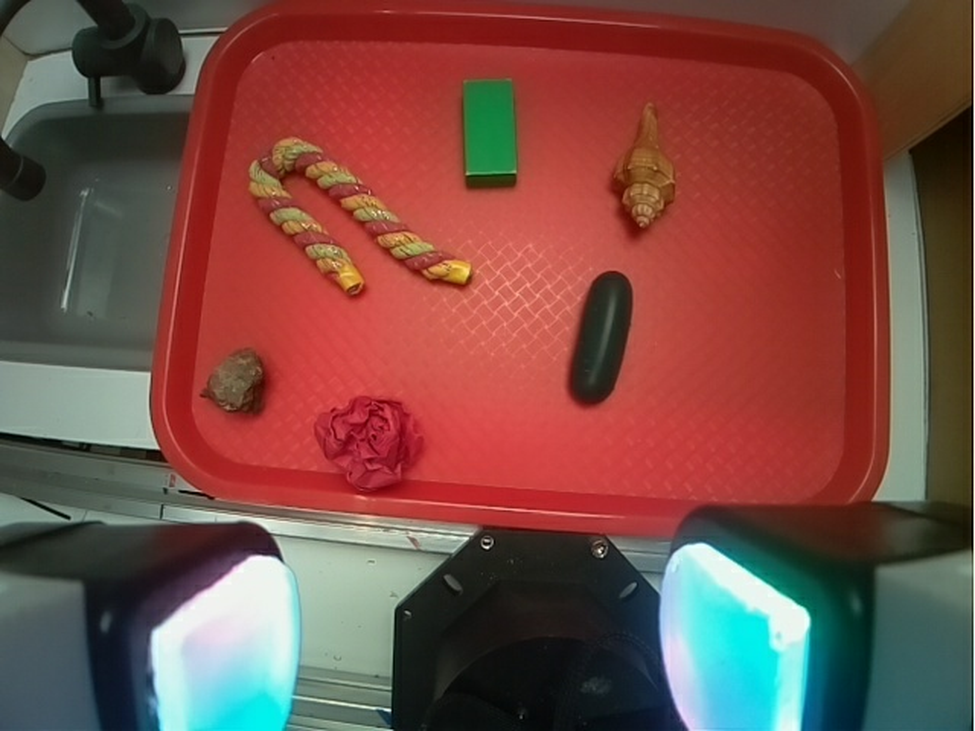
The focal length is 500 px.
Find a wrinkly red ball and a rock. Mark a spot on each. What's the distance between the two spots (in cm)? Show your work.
Wrinkly red ball: at (369, 442), depth ≈ 25.8 cm
Rock: at (235, 381), depth ≈ 27.0 cm
Difference across the image ≈ 8.1 cm
Depth difference = 27.0 − 25.8 = 1.2 cm
Straight-line distance = √(difference across the image² + depth difference²) = √(8.1² + 1.2²) = 8.2 cm
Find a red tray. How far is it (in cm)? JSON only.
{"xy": [762, 230], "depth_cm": 29.7}
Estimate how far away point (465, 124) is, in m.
0.294
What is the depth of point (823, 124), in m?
0.301
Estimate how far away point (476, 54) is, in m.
0.311
